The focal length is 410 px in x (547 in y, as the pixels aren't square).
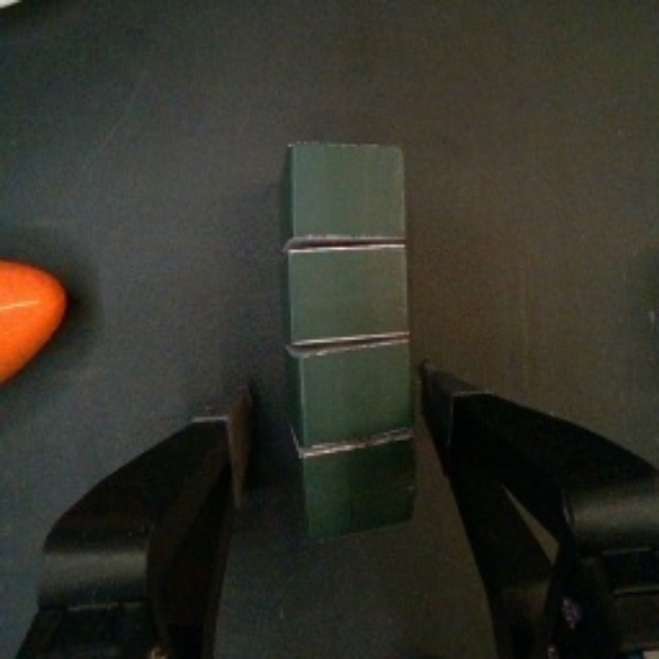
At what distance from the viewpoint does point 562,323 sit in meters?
0.189

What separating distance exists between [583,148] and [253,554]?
202 millimetres

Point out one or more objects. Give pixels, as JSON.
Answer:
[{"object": "dark green sushi roll", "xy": [343, 343]}]

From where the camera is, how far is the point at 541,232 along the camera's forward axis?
185 mm

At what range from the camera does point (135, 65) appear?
151 millimetres

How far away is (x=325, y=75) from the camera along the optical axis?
0.535 ft

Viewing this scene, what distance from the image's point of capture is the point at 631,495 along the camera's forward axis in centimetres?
7.3

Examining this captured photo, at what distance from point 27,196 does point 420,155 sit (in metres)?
0.153

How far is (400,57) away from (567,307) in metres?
0.115

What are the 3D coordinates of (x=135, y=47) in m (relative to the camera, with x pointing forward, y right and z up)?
(0.150, -0.074, 0.081)

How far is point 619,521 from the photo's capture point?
0.237 feet

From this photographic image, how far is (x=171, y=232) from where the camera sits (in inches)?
6.15

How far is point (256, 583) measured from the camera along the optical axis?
0.553 ft

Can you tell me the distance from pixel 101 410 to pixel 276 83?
0.118 meters

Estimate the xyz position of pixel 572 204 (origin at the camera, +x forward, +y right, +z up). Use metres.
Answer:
(0.187, 0.113, 0.045)
